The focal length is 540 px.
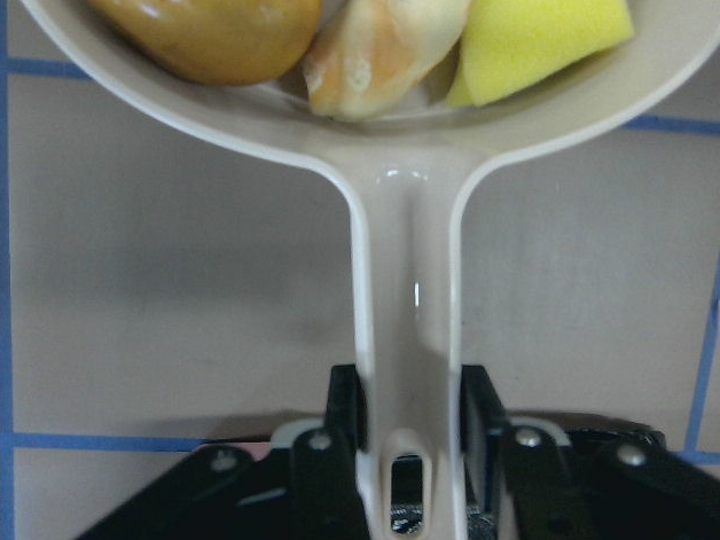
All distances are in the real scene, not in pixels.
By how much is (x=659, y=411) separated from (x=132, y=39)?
1.273 ft

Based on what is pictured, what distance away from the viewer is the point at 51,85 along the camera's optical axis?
1.036 feet

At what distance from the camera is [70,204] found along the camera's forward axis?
0.325m

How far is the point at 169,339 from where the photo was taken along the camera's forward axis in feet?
1.117

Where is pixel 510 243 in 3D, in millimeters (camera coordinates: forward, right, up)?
(348, 98, 17)

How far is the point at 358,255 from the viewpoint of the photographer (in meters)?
0.148

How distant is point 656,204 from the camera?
13.83 inches

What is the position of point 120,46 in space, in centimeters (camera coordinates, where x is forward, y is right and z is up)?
(16.2, -7.2, 6.7)

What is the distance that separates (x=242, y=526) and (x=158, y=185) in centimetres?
26.7

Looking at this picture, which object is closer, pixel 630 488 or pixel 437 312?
pixel 630 488

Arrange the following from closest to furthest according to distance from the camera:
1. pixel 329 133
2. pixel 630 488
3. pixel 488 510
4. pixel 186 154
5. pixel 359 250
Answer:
pixel 630 488, pixel 488 510, pixel 359 250, pixel 329 133, pixel 186 154

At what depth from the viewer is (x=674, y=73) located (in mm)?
142

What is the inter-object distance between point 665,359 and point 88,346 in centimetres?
38.2

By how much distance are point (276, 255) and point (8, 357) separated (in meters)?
0.177

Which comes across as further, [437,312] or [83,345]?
[83,345]

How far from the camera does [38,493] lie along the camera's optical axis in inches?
13.74

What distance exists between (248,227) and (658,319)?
0.282 m

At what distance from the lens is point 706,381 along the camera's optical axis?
37.1 cm

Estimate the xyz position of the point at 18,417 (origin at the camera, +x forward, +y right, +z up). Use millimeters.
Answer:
(341, -215, -93)

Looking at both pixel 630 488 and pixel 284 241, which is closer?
pixel 630 488

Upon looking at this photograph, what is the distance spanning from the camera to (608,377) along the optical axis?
366mm

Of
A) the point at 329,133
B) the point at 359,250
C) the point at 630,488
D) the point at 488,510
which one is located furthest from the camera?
the point at 329,133

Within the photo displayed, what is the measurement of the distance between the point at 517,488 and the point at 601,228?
0.973 feet
